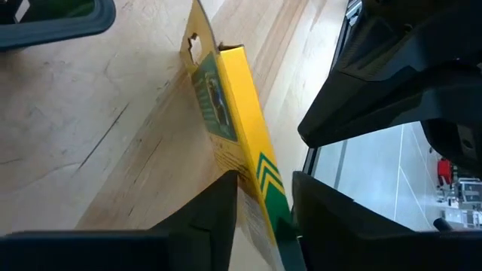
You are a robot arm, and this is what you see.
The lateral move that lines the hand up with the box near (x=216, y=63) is 2 cm left.
